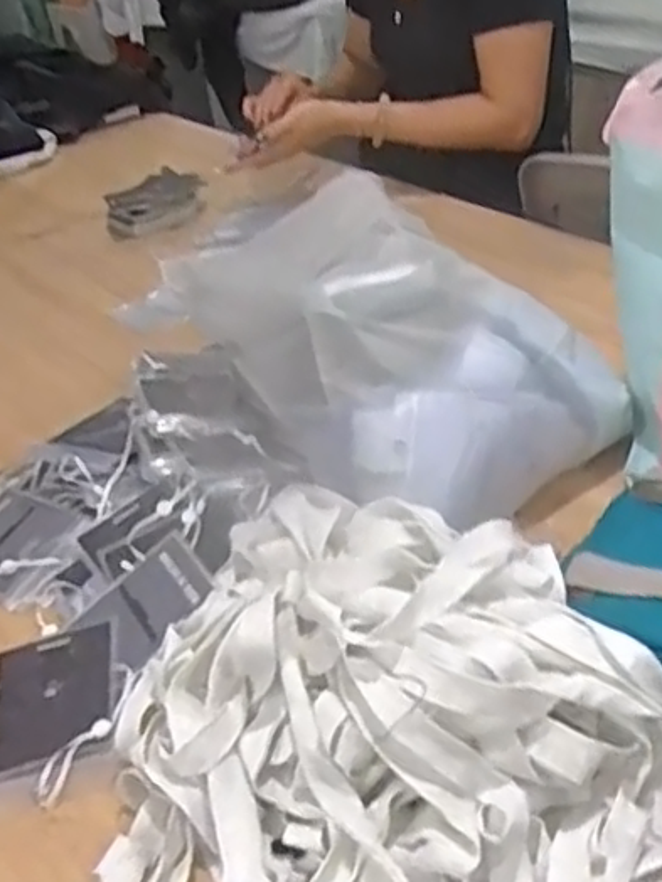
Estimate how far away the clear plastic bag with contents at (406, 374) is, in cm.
80.8
